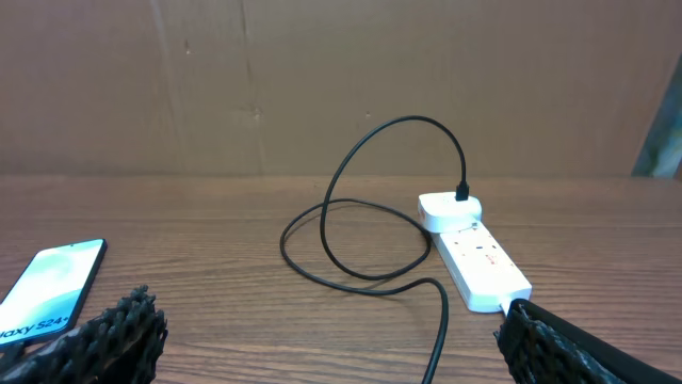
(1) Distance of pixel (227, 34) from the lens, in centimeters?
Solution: 54.4
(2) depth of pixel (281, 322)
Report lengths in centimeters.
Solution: 32.7
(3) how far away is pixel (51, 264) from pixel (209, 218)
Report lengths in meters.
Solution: 0.186
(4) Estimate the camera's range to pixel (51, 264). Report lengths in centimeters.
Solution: 40.2
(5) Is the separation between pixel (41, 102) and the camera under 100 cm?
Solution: yep
